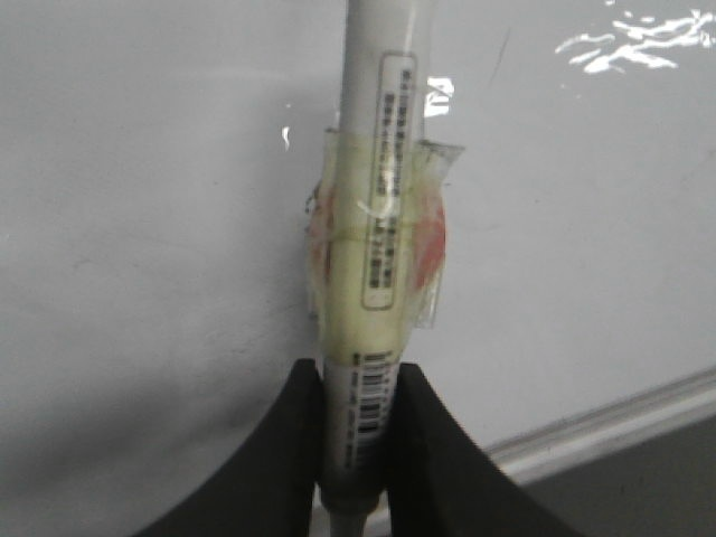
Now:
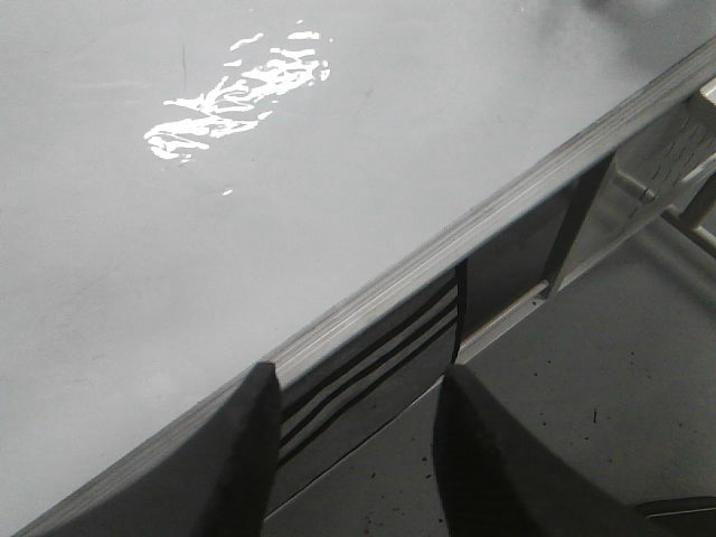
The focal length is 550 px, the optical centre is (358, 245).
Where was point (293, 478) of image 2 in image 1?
out of view
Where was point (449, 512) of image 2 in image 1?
on the gripper
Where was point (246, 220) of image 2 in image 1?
[507, 288]
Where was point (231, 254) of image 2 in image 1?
[472, 327]
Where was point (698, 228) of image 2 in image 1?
out of view
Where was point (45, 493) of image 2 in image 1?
out of view
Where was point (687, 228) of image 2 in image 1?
out of view
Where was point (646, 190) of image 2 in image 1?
out of view
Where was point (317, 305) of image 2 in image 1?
[549, 425]
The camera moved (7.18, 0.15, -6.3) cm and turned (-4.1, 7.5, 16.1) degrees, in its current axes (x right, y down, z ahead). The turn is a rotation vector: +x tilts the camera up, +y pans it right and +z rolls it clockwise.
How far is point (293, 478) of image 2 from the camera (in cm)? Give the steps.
Match in image 1: out of view, so can't triangulate
Depth by eye ≈ 52.9 cm
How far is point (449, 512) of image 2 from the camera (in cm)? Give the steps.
Match in image 1: it moves with the camera, so can't triangulate
Depth by eye ≈ 10.2 cm
